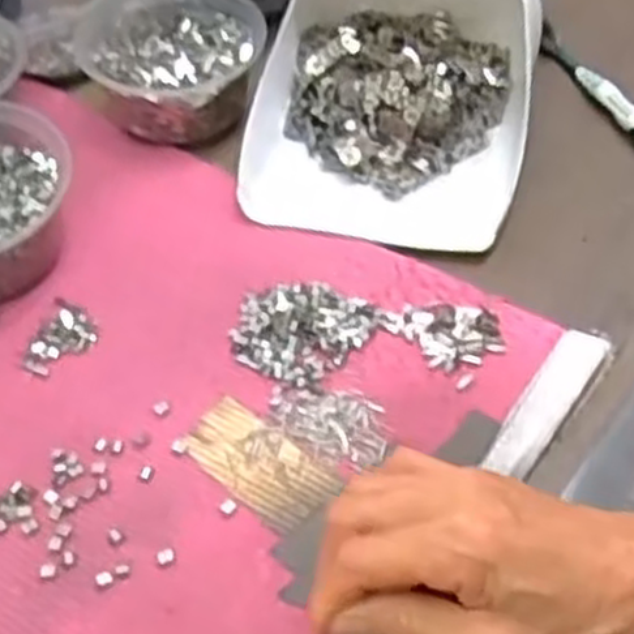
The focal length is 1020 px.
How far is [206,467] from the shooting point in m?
0.461

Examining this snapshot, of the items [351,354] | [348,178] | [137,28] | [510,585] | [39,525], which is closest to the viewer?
[510,585]

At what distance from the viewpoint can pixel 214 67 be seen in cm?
58.9

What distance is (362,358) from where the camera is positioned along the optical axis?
492 millimetres

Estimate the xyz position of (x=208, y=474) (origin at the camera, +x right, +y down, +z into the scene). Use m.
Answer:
(-0.049, 0.071, 0.458)

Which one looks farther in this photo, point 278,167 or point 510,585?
point 278,167

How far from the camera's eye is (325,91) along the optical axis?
1.936ft

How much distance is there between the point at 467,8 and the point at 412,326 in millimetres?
223

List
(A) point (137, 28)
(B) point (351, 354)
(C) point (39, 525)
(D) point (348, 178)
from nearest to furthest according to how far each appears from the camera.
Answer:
(C) point (39, 525) → (B) point (351, 354) → (D) point (348, 178) → (A) point (137, 28)

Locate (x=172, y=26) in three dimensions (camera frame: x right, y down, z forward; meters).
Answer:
(-0.093, -0.186, 0.648)

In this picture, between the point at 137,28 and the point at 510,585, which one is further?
the point at 137,28

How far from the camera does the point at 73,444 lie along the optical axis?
0.471m

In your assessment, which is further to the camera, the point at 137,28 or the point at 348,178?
the point at 137,28

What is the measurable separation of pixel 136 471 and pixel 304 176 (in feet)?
0.677

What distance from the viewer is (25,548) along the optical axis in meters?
0.439

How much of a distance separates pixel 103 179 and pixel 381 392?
0.740ft

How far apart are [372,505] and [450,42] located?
33.9cm

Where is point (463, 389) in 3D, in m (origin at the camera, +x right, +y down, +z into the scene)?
(0.068, 0.034, 0.476)

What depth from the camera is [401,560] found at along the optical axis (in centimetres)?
34.9

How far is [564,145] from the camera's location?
593 millimetres

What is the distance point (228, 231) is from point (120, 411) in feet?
0.411

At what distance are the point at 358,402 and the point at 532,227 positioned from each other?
0.147m

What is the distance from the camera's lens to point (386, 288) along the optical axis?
520 millimetres
